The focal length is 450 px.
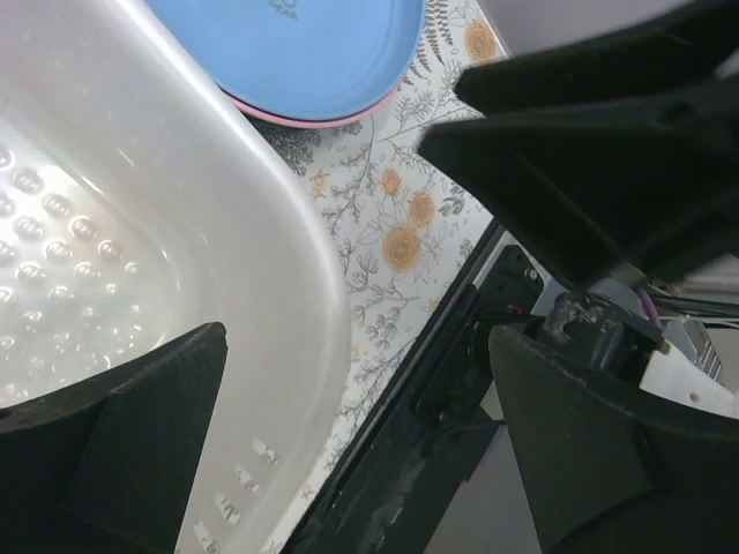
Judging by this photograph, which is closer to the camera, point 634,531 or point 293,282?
point 634,531

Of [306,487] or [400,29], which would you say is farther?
[306,487]

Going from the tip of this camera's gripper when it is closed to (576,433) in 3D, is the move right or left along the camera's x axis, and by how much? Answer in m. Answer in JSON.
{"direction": "right", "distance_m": 0.045}

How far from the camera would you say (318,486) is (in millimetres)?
348

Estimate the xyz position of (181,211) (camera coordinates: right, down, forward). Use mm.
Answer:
(-88, -34, 221)

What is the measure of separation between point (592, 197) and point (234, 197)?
13.1 centimetres

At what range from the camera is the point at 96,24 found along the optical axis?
145mm

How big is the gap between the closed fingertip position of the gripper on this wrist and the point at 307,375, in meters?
0.040

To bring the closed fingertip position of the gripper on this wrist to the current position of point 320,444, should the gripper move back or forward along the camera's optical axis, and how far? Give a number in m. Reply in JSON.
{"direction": "forward", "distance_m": 0.027}

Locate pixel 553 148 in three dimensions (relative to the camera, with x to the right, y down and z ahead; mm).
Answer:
(62, -42, 143)

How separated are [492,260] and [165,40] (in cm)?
35.6

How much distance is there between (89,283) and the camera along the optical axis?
0.838 ft

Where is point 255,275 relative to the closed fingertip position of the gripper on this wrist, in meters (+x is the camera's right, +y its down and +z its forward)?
(-0.045, -0.021, 0.053)

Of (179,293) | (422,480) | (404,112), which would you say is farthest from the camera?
(422,480)

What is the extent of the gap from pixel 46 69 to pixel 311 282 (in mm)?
139

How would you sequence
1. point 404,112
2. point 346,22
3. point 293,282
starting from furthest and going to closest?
point 404,112 > point 346,22 > point 293,282

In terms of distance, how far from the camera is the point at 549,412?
0.104 m

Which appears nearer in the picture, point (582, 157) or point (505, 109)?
point (582, 157)

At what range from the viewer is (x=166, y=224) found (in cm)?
25.1

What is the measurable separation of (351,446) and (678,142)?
0.311m

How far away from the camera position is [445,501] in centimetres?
42.3

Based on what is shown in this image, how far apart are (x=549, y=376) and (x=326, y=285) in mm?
94

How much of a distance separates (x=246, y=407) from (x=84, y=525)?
0.397 ft

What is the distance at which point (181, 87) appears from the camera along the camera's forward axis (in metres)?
0.152

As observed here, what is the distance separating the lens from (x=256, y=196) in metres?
0.173

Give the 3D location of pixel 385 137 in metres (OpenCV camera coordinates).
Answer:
(0.020, -0.117, 0.368)

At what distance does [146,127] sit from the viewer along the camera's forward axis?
17.8 centimetres
